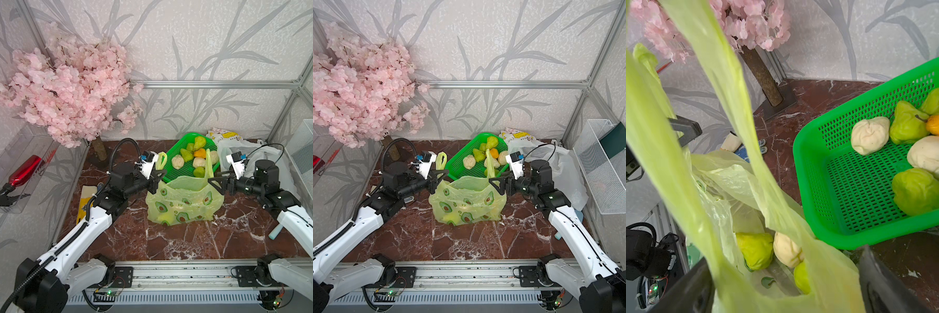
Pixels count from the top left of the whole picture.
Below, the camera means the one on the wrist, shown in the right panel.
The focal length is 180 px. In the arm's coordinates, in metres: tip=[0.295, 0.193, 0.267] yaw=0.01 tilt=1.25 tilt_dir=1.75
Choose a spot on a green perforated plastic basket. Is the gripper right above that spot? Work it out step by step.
Green perforated plastic basket: pixel (802, 168)
Spot straight below the gripper: (864, 305)
Gap right in the image: about -0.049 m
Gap up in the image: about 0.194 m
Image right, in the arm's axes = (cos(yaw), sin(yaw)) = (cos(0.01), sin(0.01)) = (1.000, 0.010)
Image up, in the arm's axes = (-sin(yaw), cos(yaw)) = (-0.010, 1.000)
Move = gap right * image right + gap up * image up = -0.049 * (1.000, 0.010) + 0.194 * (-0.010, 1.000) = (-0.051, 0.194) m
New position = tip + move = (0.295, 0.193) + (-0.051, 0.194) = (0.244, 0.387) m
Distance to move = sqrt((-0.051)^2 + 0.194^2) = 0.201 m
Lined up (within 0.02 m)? 0.201 >= 0.02, so no
